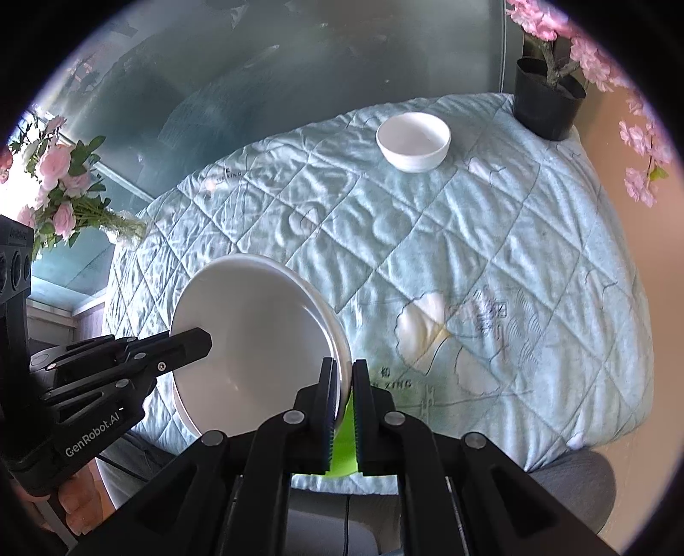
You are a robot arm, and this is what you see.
is the camera less than 65cm away from the point at 281,213
Answer in JSON. Answer: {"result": true}
Ranking the point at 364,440 and the point at 470,127 by distance from the camera, which comes out farther? Answer in JSON. Answer: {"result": "point at 470,127"}
What is the distance between the camera and the point at 182,436? Report lengths in centimeters. Answer in JSON. Answer: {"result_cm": 34.5}
